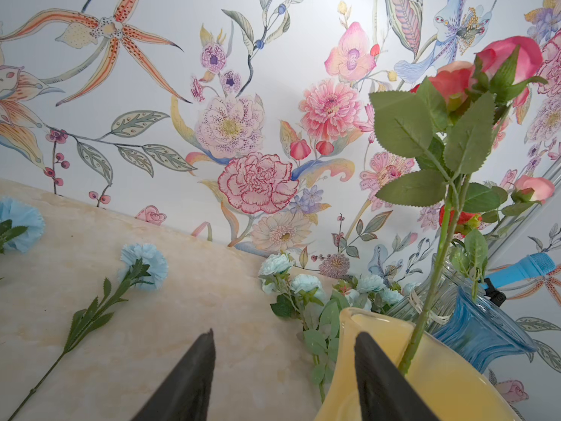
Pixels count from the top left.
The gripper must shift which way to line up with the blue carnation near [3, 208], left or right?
Left.
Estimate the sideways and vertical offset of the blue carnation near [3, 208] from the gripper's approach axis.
Left by 0.328 m; down by 0.050 m.
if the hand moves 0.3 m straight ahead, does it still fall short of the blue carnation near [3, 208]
Nope.
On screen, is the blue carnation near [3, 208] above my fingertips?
Yep.
